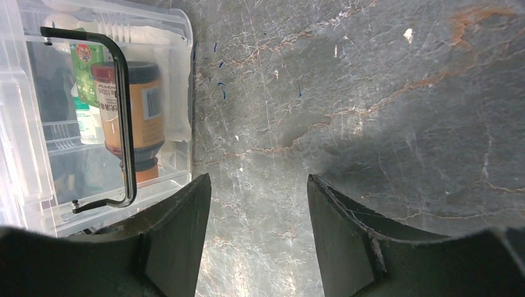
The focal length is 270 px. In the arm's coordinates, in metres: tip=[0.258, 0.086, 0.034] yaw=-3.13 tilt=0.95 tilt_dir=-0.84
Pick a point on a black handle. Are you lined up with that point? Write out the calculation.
Black handle: at (49, 32)
Spot straight below the gripper: (288, 168)
Error right in the image ≈ -0.081 m
Error up in the image ≈ 0.078 m
Image right, in the arm's axes = (cos(yaw), sin(yaw)) = (cos(-3.13), sin(-3.13)) = (-1.000, -0.012)
Image up, in the arm's axes = (-sin(yaw), cos(yaw)) = (0.012, -1.000)
Move = error right · image right + error up · image up = -0.081 · (-1.000, -0.012) + 0.078 · (0.012, -1.000) = (0.082, -0.077) m
Target = tip + move = (0.258, 0.086) + (0.082, -0.077) = (0.340, 0.009) m
Distance to move = √(0.082² + (-0.077)²) = 0.112 m
Lined up (within 0.02 m)? 0.112 ≥ 0.02, so no
